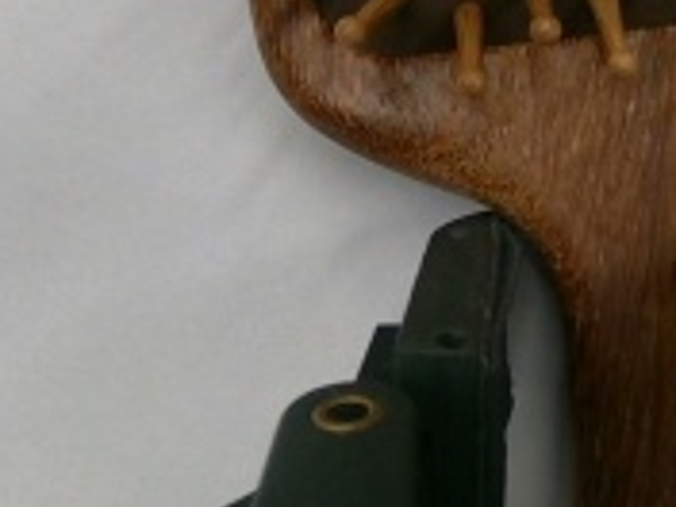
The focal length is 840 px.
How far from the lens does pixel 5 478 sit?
0.122 meters

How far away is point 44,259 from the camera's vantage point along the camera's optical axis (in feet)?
0.402

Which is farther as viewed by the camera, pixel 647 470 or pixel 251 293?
pixel 251 293

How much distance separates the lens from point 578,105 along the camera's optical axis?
83 millimetres

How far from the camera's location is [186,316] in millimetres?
118

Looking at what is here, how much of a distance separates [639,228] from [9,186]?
0.280 ft

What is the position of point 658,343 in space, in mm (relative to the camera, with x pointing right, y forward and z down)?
(32, 80, 9)

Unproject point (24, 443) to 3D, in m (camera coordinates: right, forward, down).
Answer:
(-0.040, 0.122, 0.025)

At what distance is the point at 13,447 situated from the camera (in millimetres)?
122

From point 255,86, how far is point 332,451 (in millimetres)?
64

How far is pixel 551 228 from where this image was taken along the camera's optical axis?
0.275 feet

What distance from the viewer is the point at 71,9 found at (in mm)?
124

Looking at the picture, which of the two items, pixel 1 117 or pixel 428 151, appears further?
pixel 1 117

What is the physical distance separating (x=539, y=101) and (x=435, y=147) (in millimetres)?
12

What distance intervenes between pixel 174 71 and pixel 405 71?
4.4cm

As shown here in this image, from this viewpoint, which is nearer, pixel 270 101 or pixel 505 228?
pixel 505 228

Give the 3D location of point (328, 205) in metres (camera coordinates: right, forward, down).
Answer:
(-0.001, 0.114, -0.006)

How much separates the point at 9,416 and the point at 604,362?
8.1 cm

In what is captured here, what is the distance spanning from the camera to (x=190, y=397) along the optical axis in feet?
0.383

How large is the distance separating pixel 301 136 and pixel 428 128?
3.2cm

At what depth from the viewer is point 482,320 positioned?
7.5cm
